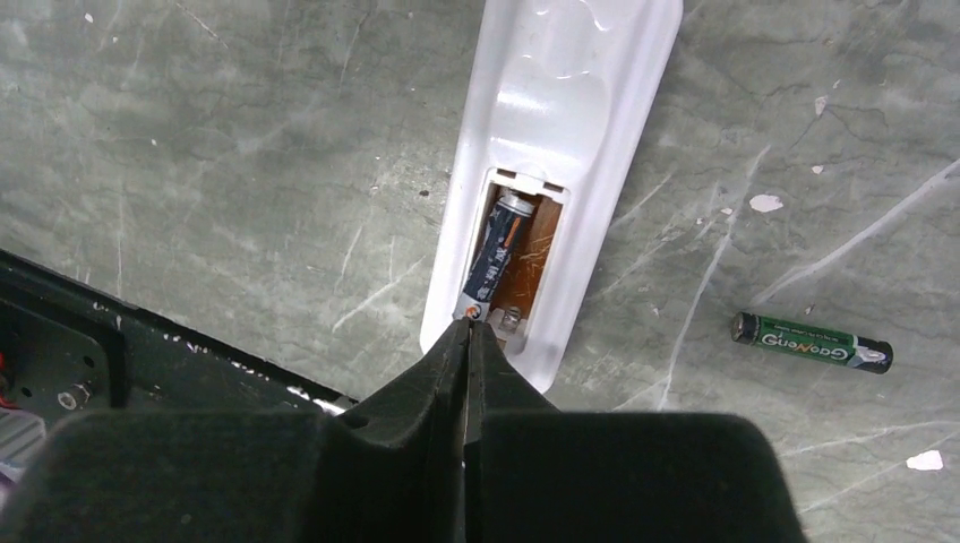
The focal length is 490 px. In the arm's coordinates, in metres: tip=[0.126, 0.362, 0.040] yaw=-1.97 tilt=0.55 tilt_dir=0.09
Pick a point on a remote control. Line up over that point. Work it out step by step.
Remote control: pixel (565, 136)
Spot straight below the gripper: (495, 292)
Error right in the picture ≈ 0.025 m
Error up in the picture ≈ 0.057 m
Picture right, in the arm's axes = (cos(yaw), sin(yaw)) = (cos(-1.97), sin(-1.97)) = (-0.389, -0.921)
Picture up, in the arm's axes = (-sin(yaw), cos(yaw)) = (0.921, -0.389)
Move = error right · picture right + error up · picture up = 0.025 · (-0.389, -0.921) + 0.057 · (0.921, -0.389) = (0.043, -0.045) m
New position = tip + move = (0.126, 0.362) + (0.043, -0.045) = (0.169, 0.317) m
Distance to move = √(0.043² + (-0.045)²) = 0.062 m
Lined up already (within 0.02 m)? 0.062 ≥ 0.02, so no
